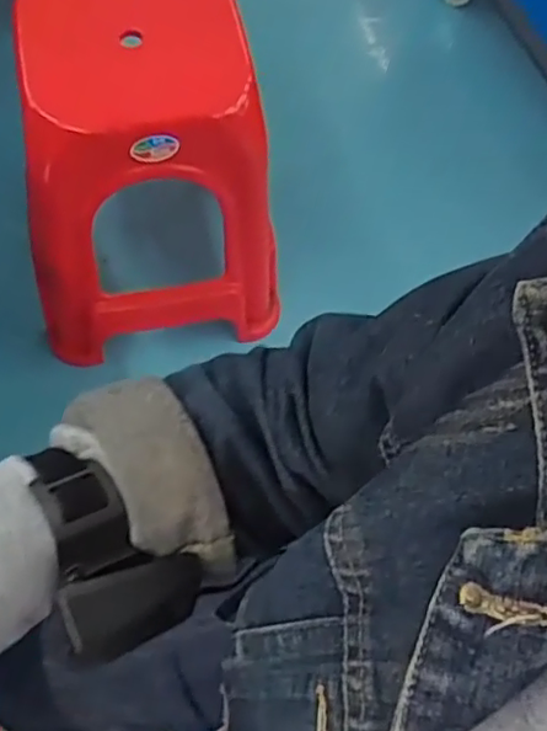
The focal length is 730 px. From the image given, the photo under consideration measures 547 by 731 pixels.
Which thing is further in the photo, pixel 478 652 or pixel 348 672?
pixel 348 672

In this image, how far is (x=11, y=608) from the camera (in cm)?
30.1

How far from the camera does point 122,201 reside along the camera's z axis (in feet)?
3.891

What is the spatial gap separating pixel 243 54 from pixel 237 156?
0.574ft

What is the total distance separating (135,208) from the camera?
1210 millimetres

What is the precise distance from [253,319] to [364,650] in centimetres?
105.7

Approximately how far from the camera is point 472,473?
0.742 ft

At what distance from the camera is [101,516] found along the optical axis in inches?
12.56

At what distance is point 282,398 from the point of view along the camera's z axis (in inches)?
13.24

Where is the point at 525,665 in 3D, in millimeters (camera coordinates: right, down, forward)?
(63, 75, 185)

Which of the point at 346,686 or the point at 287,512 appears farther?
the point at 287,512

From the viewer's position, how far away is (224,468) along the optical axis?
1.140ft

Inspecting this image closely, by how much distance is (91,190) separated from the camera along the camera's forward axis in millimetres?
984

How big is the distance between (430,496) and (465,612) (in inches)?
1.69

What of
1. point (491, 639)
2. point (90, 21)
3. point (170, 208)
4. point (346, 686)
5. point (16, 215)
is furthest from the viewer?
point (16, 215)

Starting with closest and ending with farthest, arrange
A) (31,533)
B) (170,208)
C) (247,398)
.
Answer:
(31,533) → (247,398) → (170,208)

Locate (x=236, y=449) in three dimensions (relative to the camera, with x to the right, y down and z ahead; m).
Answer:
(-0.018, 0.040, 0.345)

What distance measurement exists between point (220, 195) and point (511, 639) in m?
0.907

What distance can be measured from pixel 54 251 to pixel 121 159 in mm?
228

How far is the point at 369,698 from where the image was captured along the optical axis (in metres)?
0.237

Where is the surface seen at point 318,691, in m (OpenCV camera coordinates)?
(0.016, 0.115, 0.256)

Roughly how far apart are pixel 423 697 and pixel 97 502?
6.86 inches
